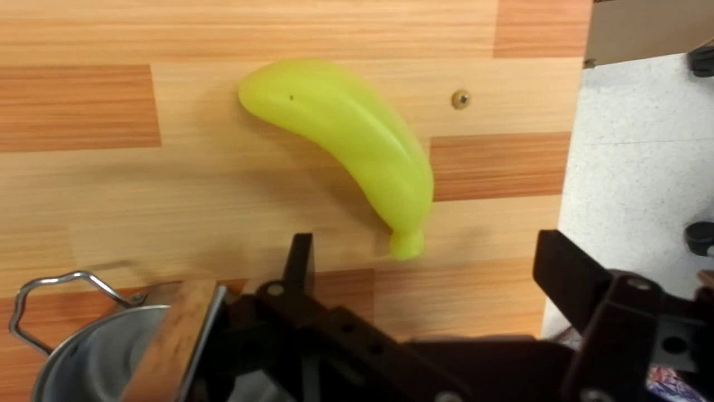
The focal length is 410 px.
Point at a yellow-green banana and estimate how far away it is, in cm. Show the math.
Position in the image: (346, 134)
Edge pixels: (273, 63), (427, 216)
Span in pixels = √((427 - 273)² + (216 - 63)²) = 217 px
Real span ≈ 8.5 cm
Depth = focal length × real span / span in pixels = 410 × 8.5 / 217 = 16.1 cm
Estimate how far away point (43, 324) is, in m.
0.183
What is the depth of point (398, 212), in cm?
16.6
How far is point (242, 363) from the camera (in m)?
0.112
